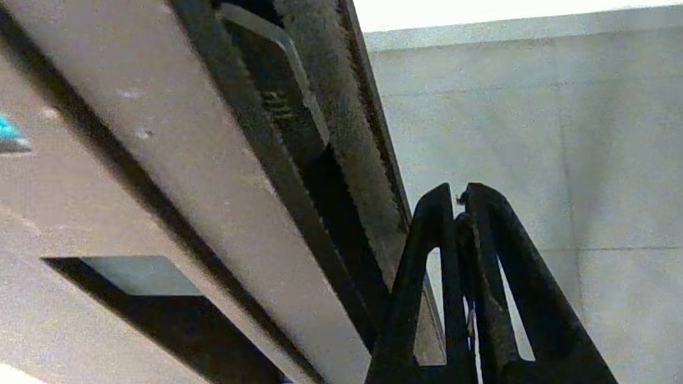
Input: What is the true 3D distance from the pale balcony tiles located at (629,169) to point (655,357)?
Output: 0.46 metres.
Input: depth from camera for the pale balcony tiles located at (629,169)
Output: 1.23 metres.
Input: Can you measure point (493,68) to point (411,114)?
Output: 0.27 metres.
